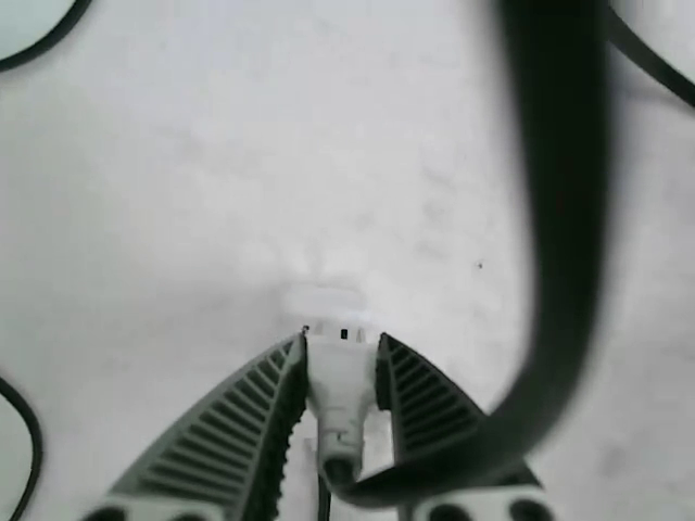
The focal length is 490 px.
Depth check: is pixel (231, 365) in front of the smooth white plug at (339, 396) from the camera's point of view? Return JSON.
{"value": false}
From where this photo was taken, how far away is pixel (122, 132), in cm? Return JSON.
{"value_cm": 14.3}
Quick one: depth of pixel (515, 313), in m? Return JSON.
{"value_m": 0.158}
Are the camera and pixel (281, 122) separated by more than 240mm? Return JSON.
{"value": false}
